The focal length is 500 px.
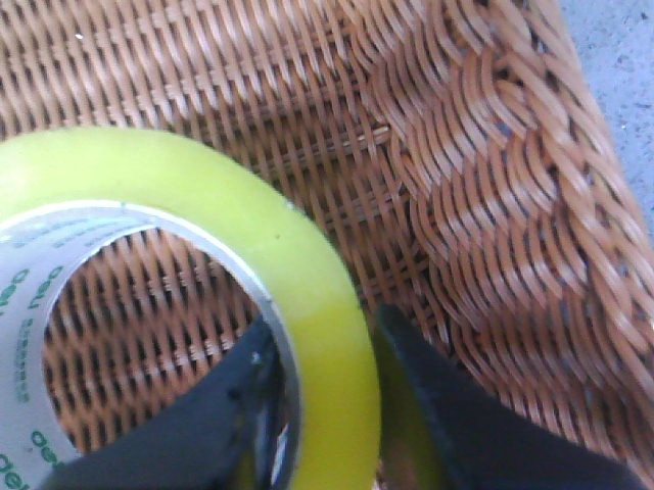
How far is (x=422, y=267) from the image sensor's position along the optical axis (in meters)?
0.166

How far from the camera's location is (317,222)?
168 mm

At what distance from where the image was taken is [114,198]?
98 mm

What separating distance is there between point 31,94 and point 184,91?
54 millimetres

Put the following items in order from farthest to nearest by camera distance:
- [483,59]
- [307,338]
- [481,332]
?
1. [481,332]
2. [483,59]
3. [307,338]

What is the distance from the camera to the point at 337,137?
0.169m

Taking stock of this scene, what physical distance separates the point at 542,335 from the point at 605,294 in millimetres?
23

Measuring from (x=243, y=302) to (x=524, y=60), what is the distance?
11.0 centimetres

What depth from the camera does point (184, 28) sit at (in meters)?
0.175

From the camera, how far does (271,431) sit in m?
0.095

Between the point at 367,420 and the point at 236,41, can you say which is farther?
the point at 236,41

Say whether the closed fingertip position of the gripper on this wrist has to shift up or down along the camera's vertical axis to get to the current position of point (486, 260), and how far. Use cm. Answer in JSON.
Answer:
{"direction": "up", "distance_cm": 2.3}

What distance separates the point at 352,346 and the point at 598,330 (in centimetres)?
6.2

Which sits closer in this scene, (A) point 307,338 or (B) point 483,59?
(A) point 307,338

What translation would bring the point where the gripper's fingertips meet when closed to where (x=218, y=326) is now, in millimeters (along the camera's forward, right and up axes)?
(54, -37, -1)

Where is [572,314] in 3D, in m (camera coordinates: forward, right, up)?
(0.124, 0.060, -0.022)

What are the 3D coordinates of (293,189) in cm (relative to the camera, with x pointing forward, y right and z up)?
(17.0, -1.1, 1.2)

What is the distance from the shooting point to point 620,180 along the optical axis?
0.108 metres

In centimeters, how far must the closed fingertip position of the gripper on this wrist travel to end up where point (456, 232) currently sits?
6.0

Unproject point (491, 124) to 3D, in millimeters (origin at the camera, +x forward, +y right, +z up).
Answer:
(132, 43, 26)

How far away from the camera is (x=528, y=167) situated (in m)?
0.126

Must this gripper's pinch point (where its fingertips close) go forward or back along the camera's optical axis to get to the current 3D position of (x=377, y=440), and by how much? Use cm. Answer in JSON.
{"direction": "back", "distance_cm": 1.8}

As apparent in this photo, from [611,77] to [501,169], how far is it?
0.080m

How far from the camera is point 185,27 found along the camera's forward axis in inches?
6.90

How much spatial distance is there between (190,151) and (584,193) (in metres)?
0.086

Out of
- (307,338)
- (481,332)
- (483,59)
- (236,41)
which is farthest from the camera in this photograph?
(236,41)
